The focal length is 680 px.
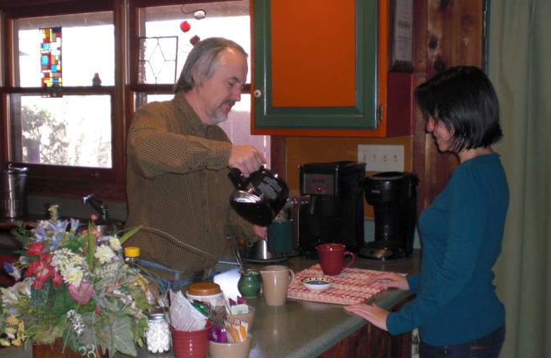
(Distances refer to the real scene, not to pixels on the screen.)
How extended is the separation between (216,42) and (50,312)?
1242 millimetres

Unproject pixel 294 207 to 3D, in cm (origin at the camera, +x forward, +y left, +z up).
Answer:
(290, -8, -12)

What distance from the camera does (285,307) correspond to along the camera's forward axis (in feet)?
6.82

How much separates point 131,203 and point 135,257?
2.34 feet

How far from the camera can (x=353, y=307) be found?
2.02 meters

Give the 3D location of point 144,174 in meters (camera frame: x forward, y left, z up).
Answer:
(2.07, 0.40, 0.01)

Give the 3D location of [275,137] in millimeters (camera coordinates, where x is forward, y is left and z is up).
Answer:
(3225, 2, 195)

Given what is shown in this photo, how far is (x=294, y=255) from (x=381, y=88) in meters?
0.77

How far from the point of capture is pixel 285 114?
112 inches

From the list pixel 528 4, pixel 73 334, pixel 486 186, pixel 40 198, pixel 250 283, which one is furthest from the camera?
pixel 40 198

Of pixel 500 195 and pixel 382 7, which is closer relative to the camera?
pixel 500 195

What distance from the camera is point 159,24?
3.72 m

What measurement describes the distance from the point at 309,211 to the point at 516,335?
0.95 metres

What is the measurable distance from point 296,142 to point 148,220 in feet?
3.55

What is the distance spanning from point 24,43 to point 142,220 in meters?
2.52

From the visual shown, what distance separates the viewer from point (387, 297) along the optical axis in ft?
7.33

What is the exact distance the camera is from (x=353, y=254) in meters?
2.56

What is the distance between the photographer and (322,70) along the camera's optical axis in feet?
8.95

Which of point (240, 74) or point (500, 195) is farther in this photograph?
point (240, 74)

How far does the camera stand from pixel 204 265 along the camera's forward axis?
2.37 m

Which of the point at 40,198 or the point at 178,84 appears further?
the point at 40,198

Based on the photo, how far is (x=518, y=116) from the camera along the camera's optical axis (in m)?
2.54

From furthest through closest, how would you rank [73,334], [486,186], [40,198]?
[40,198] > [486,186] > [73,334]
